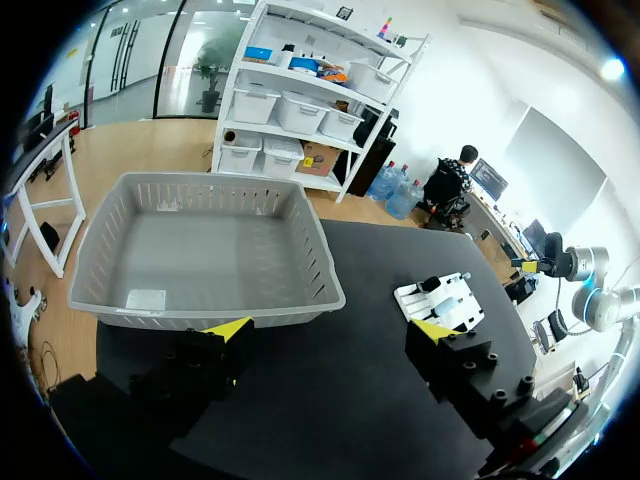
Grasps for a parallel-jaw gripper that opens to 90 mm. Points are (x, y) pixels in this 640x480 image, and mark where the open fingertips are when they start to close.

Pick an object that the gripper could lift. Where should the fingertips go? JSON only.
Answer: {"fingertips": [[416, 281], [426, 300]]}

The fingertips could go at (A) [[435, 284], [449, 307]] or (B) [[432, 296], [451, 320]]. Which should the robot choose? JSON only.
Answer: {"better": "B", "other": "slips"}

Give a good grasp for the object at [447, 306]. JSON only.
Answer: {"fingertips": [[435, 300], [445, 319]]}

